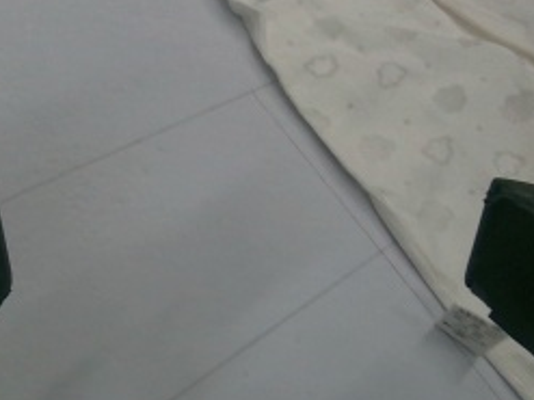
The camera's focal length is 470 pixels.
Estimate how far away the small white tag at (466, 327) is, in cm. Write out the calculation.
Physical span ≈ 2.0 cm
Opposite edges: (446, 314), (494, 346)
Apparent span = √((494 - 446)² + (346 - 314)²) = 58 px
Distance from the camera = focal length × physical span / apparent span = 470 × 2.0 / 58 = 16.2 cm
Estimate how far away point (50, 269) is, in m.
0.17
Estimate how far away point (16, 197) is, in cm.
17.4
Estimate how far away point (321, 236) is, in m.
0.19
